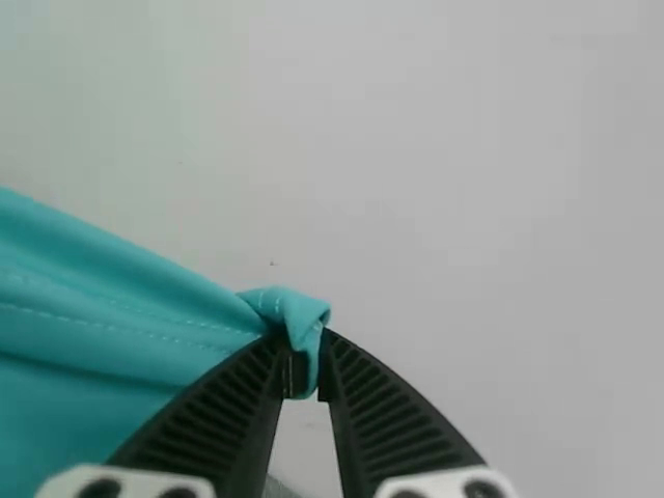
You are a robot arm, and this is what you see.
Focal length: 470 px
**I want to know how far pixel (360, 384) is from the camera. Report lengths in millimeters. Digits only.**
102

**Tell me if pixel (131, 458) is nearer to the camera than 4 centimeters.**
No

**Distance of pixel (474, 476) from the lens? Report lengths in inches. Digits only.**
2.9

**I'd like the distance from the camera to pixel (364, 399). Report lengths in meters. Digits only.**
0.097

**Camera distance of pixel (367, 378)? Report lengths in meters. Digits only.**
0.104

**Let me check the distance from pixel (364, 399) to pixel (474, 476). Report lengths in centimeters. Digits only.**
2.9

